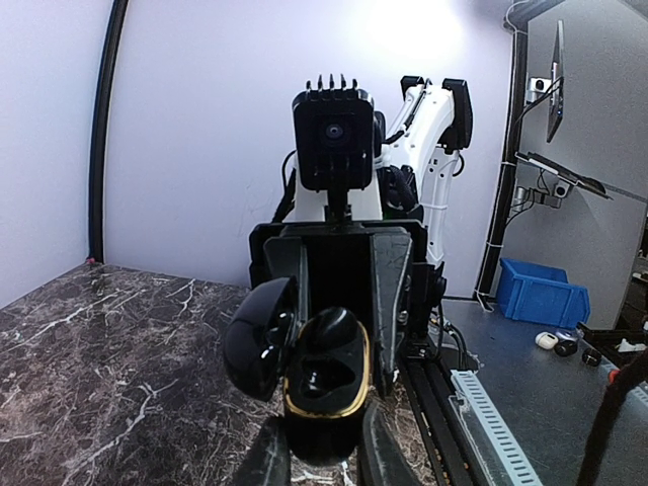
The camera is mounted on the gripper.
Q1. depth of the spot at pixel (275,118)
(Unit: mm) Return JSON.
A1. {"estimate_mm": 739}

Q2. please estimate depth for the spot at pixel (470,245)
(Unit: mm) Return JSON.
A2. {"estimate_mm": 802}

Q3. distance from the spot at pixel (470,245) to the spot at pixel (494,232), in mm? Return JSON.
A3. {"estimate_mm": 70}

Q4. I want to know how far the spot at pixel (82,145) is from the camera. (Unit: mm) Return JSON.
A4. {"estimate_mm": 690}

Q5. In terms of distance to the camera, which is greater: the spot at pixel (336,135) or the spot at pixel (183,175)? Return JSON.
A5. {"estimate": "spot at pixel (183,175)"}

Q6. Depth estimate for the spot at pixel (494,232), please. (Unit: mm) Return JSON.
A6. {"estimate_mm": 774}

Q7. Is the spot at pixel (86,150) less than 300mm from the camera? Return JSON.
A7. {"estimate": false}

